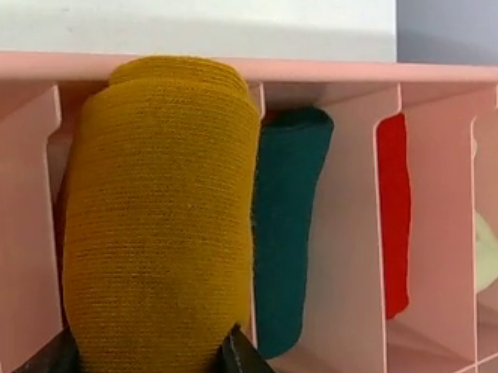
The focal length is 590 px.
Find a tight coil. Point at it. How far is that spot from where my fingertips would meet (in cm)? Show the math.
Where the fingertips would meet: at (153, 335), depth ≈ 14.9 cm
Tight coil: at (157, 250), depth ≈ 11.9 cm
Forward = object depth - fingertip depth = 11.9 - 14.9 = -3.0 cm
Right of the fingertips ≈ 0.2 cm
Down from the fingertips ≈ -2.1 cm
Distance = √(forward² + right² + down²) = √((-3.0)² + 0.2² + (-2.1)²) = 3.7 cm
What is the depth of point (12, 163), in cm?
16.1
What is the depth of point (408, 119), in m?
0.256
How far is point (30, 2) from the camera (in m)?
0.202
